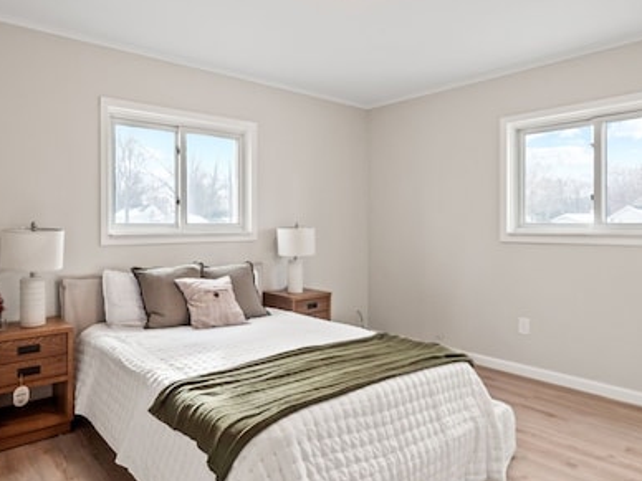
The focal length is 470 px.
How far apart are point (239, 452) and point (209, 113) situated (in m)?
2.86

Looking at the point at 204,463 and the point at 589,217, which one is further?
the point at 589,217

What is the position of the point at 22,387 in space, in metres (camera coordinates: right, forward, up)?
(-1.67, 2.56, -0.82)

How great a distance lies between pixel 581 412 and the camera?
3223 millimetres

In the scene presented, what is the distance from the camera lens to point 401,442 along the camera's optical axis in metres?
1.97

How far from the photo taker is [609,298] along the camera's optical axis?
348 centimetres

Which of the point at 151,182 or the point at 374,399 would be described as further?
the point at 151,182

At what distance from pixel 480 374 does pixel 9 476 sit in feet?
10.8

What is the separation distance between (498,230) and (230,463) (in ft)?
10.4

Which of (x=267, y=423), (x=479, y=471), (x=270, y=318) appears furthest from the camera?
(x=270, y=318)

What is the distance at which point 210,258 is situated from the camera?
380 cm

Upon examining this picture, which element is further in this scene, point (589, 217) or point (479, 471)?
point (589, 217)

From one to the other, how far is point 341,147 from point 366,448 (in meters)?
3.43

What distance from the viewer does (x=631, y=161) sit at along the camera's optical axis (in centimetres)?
346

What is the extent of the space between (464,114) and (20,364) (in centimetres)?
381

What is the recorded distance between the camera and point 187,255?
3.67 meters

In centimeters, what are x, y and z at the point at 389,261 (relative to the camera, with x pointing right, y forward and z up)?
(68, 488, -21)

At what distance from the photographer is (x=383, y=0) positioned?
2.67 m

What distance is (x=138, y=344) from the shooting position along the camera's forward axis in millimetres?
2585

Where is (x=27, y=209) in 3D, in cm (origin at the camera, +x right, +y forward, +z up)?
(-185, 286, 20)

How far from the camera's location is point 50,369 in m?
2.63

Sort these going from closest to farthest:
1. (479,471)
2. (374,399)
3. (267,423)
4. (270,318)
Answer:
1. (267,423)
2. (374,399)
3. (479,471)
4. (270,318)

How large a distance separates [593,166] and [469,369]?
7.00 ft
